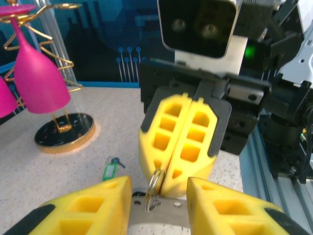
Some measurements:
Quick one: lateral offset from the jaws to the green key seen at [109, 171] in metres?
=> left 0.104
By how much should the gripper move forward to bring its tips level with the green key seen at [109, 171] in metres? Digits only.
=> 0.236
